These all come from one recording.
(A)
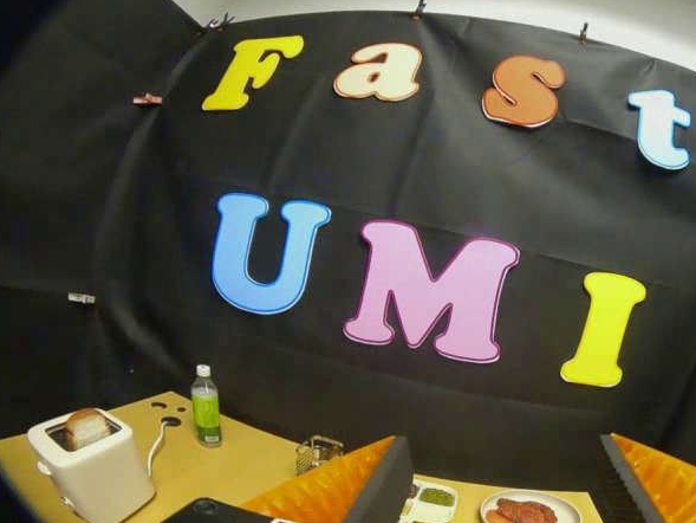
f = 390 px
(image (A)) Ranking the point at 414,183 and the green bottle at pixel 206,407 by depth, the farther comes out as the point at 414,183.
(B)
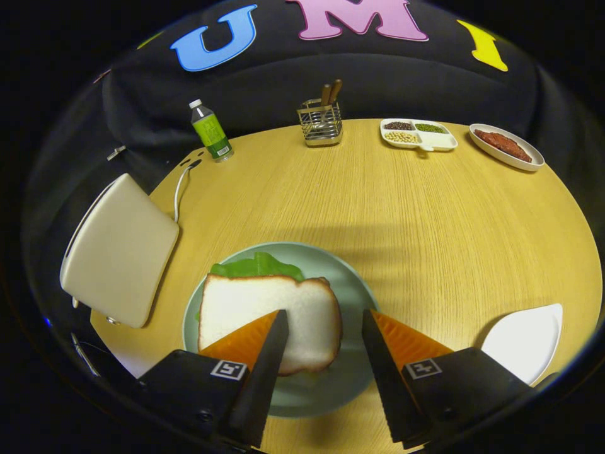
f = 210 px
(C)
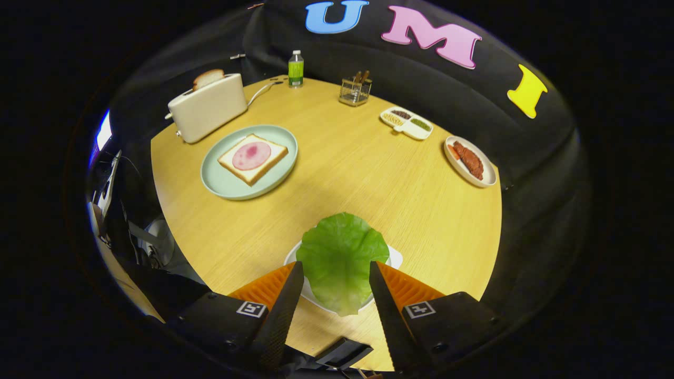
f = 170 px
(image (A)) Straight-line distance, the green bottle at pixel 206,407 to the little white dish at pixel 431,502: 518mm.
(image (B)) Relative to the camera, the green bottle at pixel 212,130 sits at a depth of 433mm.
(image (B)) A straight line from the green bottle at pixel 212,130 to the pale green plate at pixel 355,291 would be 514mm long.
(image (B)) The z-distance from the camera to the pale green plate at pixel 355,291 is 166mm.
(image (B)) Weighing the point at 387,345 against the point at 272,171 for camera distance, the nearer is the point at 387,345.
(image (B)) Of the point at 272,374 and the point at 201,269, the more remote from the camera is the point at 201,269.
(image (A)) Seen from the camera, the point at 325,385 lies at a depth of 881mm.
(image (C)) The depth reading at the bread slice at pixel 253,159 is 273mm.
